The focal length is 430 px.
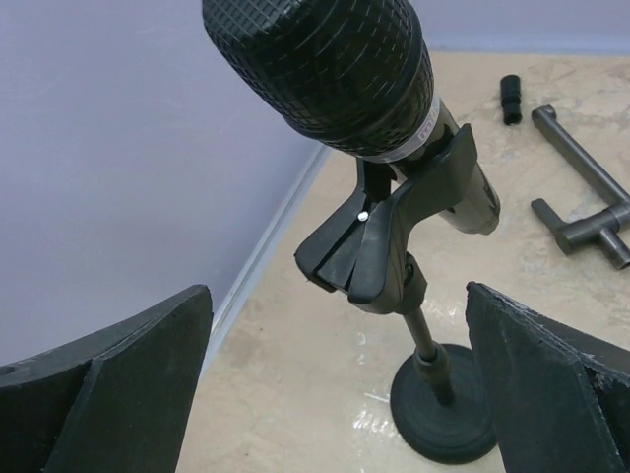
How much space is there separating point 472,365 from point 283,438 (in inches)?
8.11

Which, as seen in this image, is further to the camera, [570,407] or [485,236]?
[485,236]

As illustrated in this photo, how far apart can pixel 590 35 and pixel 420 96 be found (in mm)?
637

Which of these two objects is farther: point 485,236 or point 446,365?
point 485,236

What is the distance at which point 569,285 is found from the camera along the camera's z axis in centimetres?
42.1

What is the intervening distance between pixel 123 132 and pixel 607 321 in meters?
0.515

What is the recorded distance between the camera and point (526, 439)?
93 mm

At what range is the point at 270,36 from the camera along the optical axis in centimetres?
9.4

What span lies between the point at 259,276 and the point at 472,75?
1.429 ft

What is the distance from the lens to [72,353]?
3.45 inches

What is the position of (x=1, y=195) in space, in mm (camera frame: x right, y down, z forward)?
(-263, -34, 372)

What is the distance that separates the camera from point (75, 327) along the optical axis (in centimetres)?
45.0

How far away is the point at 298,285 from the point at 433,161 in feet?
1.302

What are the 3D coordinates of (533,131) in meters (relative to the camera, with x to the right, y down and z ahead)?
(0.284, -0.137, 0.540)

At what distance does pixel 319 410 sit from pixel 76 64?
0.403 metres

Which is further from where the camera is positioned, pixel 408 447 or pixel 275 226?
pixel 275 226

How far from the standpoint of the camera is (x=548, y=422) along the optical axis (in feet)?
0.275

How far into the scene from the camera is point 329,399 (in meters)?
0.444

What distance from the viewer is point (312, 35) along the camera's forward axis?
94 mm

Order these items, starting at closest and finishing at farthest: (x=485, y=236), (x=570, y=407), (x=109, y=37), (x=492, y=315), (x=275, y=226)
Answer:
(x=570, y=407)
(x=492, y=315)
(x=109, y=37)
(x=485, y=236)
(x=275, y=226)

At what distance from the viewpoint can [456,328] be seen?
437mm

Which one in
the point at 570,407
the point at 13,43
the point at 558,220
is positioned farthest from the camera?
the point at 558,220

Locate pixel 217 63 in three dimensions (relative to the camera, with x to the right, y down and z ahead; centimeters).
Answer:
(-11.7, -20.8, 52.3)
